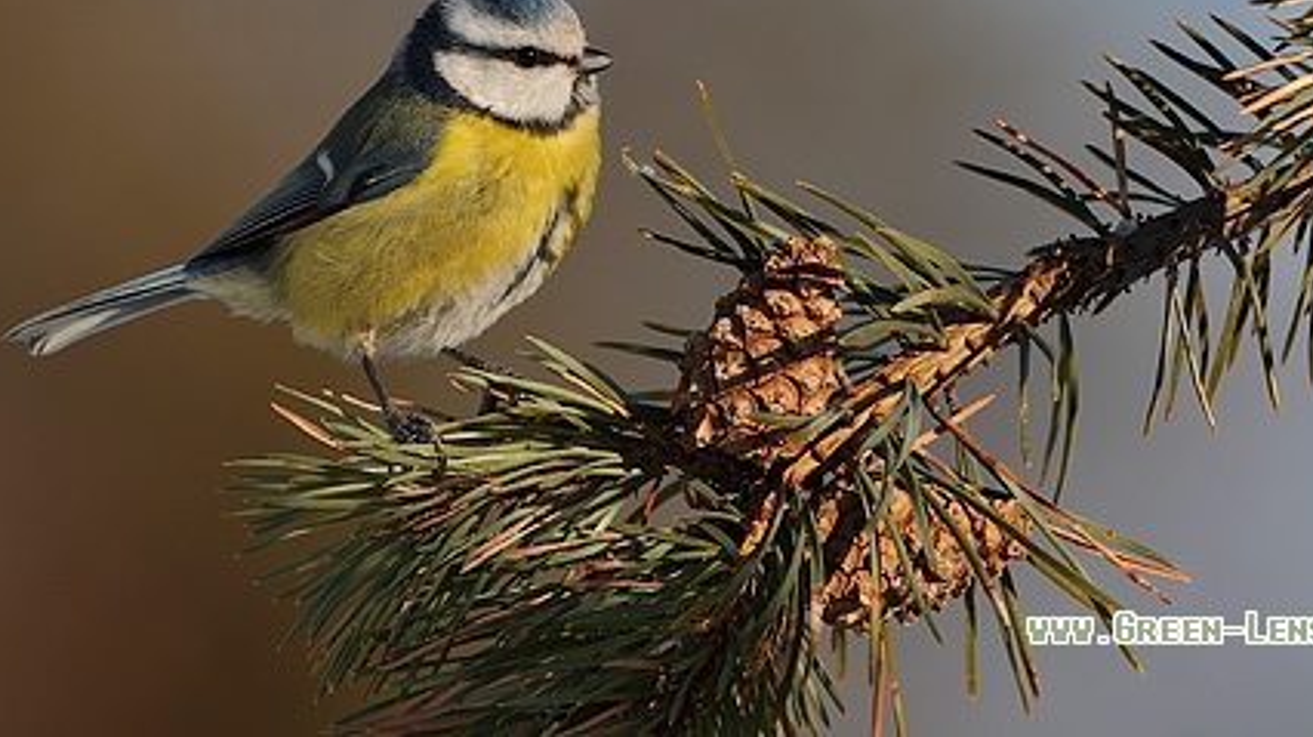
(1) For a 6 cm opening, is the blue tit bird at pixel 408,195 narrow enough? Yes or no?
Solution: Yes
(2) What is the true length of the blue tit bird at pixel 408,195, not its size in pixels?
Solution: It's 10.3 cm long.
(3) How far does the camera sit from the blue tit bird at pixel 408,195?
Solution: I'd estimate 39.9 cm.
